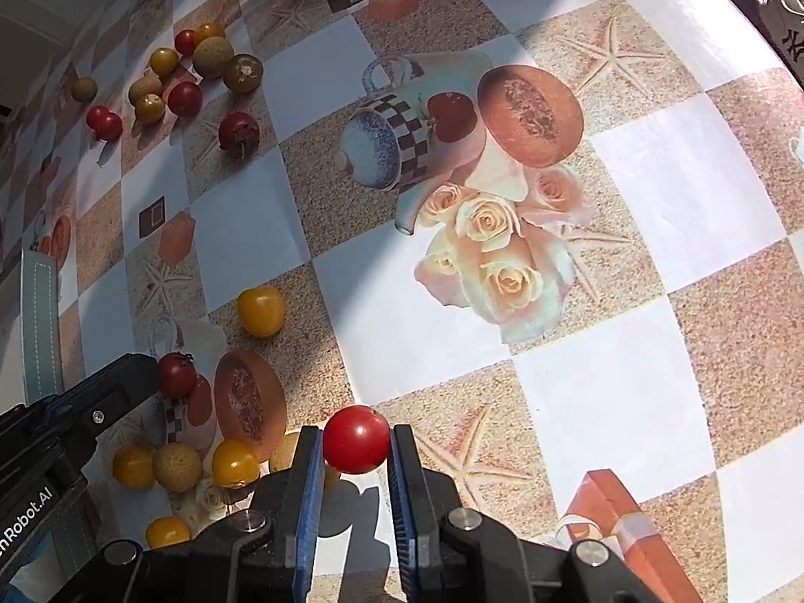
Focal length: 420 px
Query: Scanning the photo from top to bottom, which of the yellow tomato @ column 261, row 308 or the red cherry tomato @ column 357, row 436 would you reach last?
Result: the red cherry tomato
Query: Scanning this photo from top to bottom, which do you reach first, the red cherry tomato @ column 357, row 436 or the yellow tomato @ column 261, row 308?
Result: the yellow tomato
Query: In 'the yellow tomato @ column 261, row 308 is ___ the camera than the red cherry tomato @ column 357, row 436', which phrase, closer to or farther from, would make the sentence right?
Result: farther from
